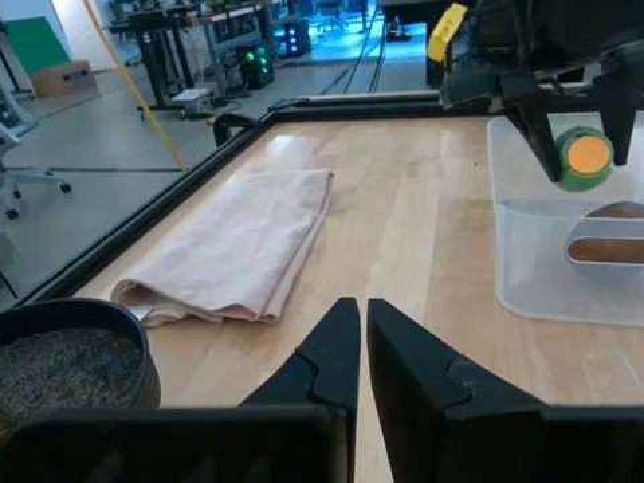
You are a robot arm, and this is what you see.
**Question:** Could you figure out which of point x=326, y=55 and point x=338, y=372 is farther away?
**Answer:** point x=326, y=55

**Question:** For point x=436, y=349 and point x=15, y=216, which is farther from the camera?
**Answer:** point x=15, y=216

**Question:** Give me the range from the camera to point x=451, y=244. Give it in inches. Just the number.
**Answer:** 15.0

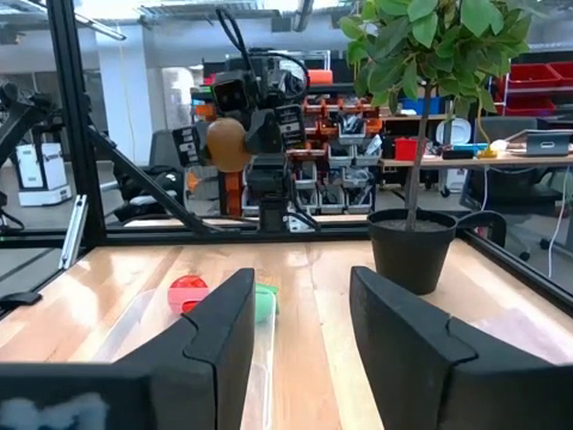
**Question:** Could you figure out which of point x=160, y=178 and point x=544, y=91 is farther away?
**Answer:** point x=544, y=91

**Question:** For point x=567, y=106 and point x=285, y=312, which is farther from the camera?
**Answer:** point x=567, y=106

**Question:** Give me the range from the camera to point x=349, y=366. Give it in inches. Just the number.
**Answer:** 15.5

